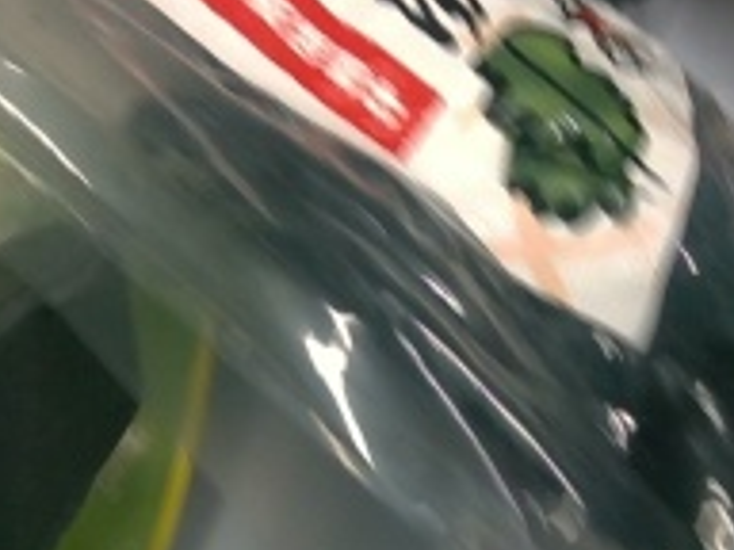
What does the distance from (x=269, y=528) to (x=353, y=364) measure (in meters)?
0.05

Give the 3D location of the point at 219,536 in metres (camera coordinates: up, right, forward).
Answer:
(-0.037, -0.021, 0.119)

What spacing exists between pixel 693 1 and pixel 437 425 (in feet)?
0.73

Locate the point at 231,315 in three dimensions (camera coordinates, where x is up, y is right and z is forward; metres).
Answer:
(-0.004, -0.013, 0.083)

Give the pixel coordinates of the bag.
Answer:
[475, 124]

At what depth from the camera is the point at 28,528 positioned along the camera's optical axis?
7.5 centimetres

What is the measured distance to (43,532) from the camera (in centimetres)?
7.7

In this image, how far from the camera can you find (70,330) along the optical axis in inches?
3.23

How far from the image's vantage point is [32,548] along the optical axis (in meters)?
0.07

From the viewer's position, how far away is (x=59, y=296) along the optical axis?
0.08 metres

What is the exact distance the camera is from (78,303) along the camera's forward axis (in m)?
0.08

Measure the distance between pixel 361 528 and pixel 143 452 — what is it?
46mm

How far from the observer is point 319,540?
0.410 ft

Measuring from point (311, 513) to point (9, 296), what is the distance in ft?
0.21

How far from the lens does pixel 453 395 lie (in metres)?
0.08
